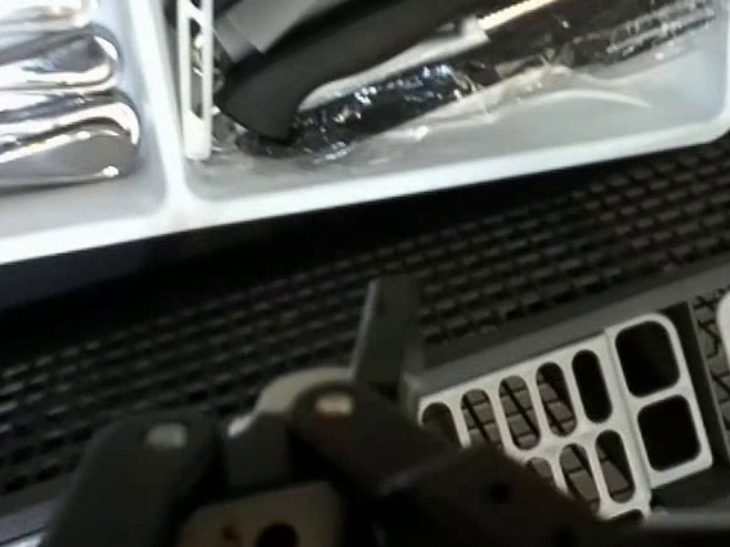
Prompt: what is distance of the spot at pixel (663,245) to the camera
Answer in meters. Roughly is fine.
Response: Roughly 0.32 m.

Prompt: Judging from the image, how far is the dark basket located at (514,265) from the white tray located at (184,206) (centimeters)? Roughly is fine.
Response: Roughly 12 cm.

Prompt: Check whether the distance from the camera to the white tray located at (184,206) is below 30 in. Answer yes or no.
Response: Yes.

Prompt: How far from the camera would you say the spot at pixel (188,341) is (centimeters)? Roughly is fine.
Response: Roughly 35 cm.

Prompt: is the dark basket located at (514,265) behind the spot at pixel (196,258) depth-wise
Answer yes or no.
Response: No.

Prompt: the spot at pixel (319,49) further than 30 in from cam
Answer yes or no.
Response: No.

